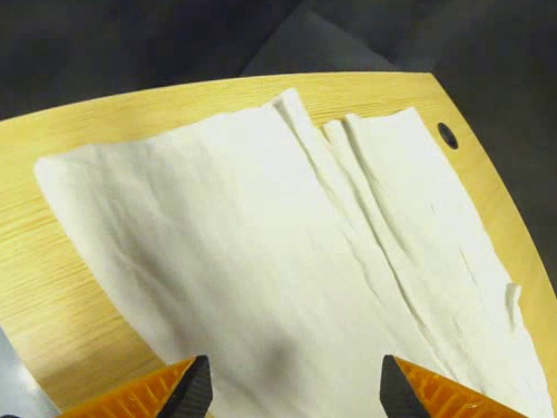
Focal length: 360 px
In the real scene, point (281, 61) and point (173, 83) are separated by two hundred twelve millimetres, point to point.
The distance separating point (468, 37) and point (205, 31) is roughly four hundred ninety-eight millimetres.
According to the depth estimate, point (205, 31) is five hundred thirty-six millimetres from the camera.
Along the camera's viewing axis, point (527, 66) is four hundred ninety-seven millimetres out.
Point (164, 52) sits five hundred fifty-two millimetres from the camera.
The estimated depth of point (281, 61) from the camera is six hundred twenty-six millimetres.
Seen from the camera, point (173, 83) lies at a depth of six hundred twenty-eight millimetres.
